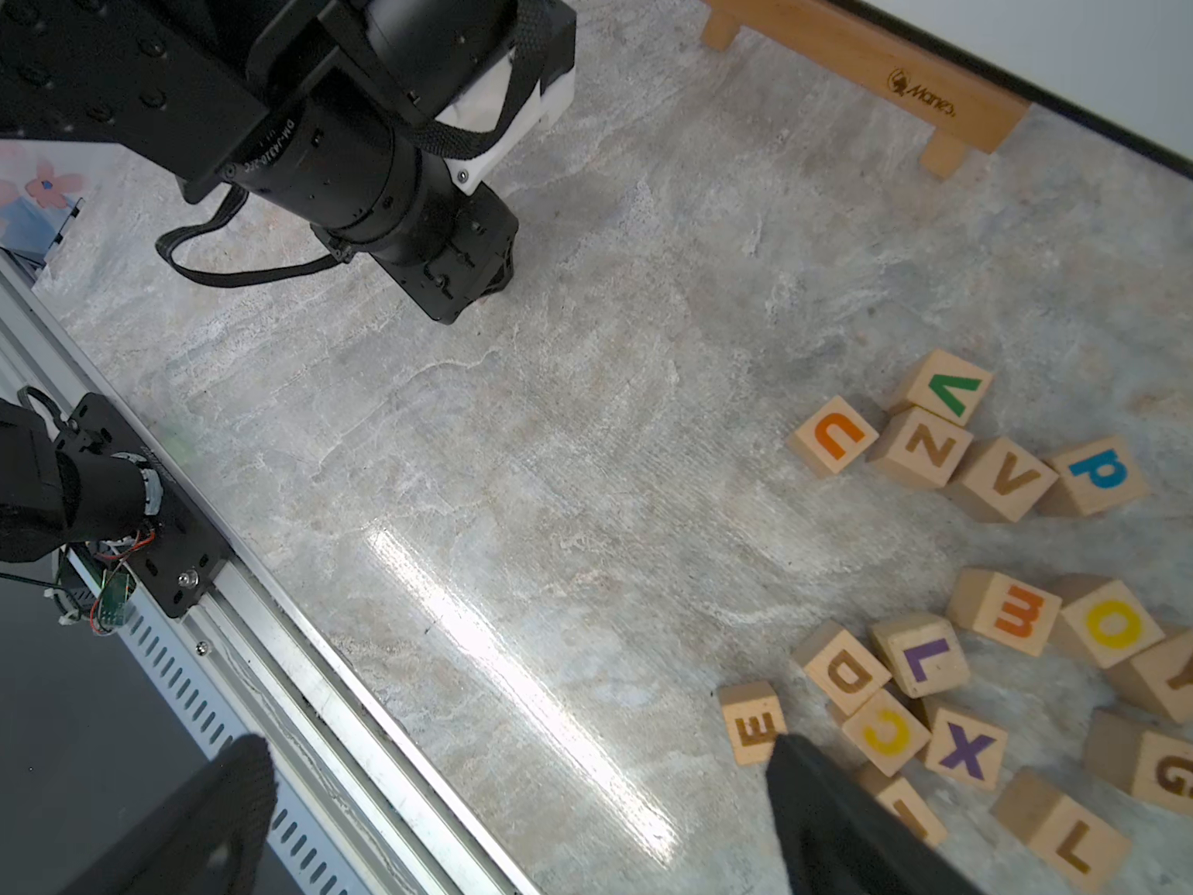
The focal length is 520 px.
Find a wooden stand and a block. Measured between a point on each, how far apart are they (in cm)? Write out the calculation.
Wooden stand: pixel (973, 114), depth: about 25.5 cm
Block: pixel (1086, 850), depth: about 23.8 cm
Gap across the image: about 32.7 cm
Depth gap = 25.5 - 23.8 = 1.7 cm
Straight-line distance = sqrt(gap across the image^2 + depth gap^2) = sqrt(32.7^2 + 1.7^2) = 32.7 cm
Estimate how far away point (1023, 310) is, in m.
0.289
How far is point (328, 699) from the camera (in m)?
0.374
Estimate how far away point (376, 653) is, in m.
0.367
